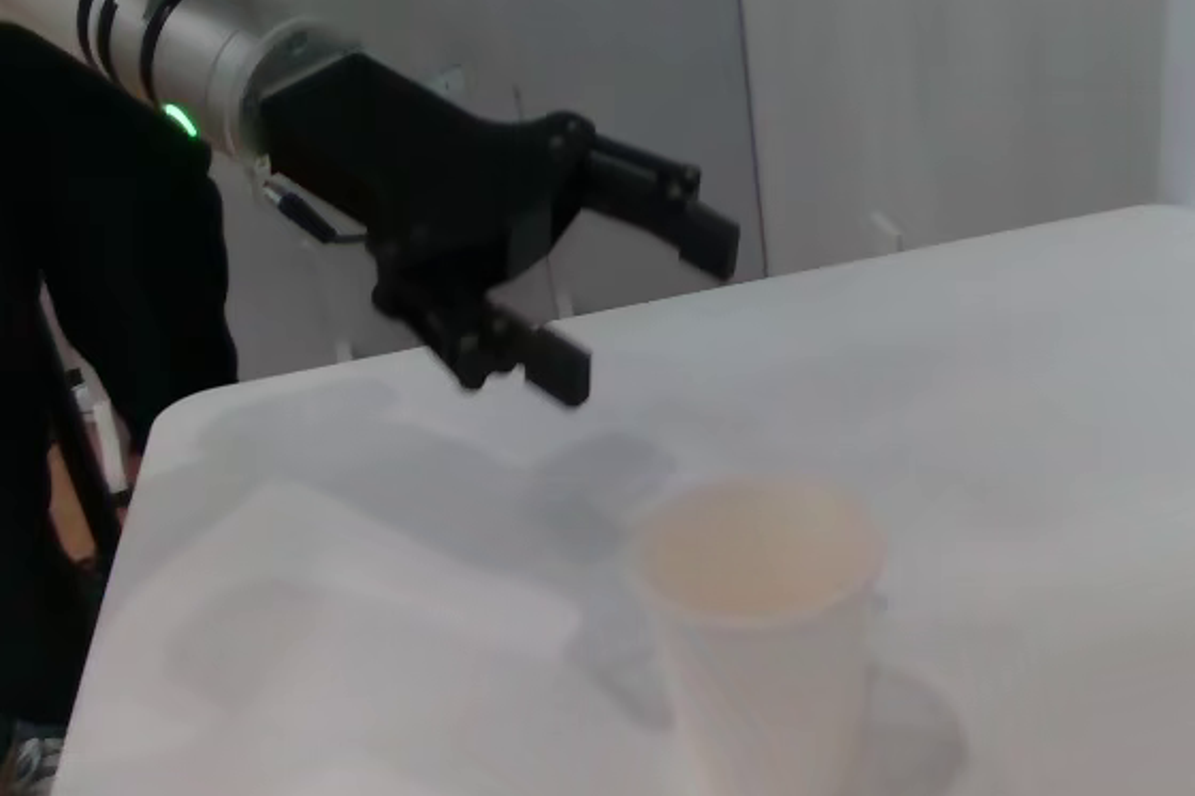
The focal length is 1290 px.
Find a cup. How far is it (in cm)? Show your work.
Pixel: (758, 634)
Endpoints: (660, 645), (869, 645)
Span in the image = 869 - 660 = 209 px
Actual span: about 6.0 cm
Distance = focal length * actual span / span in the image = 1290 * 6.0 / 209 = 37.0 cm
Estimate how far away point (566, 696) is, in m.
0.442
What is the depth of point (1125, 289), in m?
0.701
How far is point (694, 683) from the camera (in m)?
0.361
